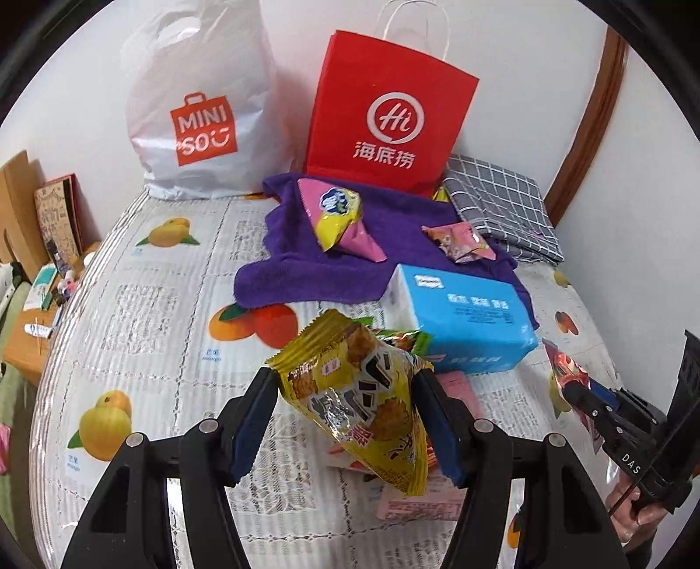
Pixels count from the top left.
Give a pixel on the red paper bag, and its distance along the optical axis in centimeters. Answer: (390, 114), 31 cm
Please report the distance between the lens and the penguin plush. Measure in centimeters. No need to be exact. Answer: No penguin plush in view, so I can't say.
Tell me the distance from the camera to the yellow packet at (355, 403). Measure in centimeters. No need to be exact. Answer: That's 8 cm.
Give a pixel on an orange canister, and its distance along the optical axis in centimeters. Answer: I can't spot any orange canister.
